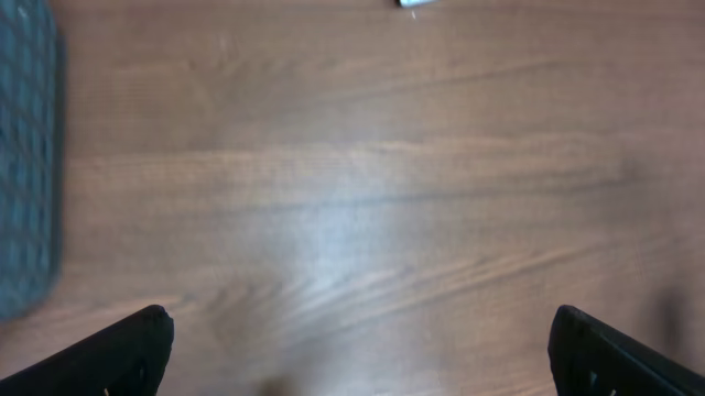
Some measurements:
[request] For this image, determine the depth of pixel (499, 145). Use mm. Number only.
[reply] 499
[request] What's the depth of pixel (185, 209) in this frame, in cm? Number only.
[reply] 41.2
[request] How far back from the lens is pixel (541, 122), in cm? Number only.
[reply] 51.9
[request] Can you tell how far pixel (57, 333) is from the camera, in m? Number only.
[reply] 0.366
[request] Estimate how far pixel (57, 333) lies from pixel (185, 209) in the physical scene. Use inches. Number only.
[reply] 6.9
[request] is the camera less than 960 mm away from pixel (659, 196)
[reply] yep
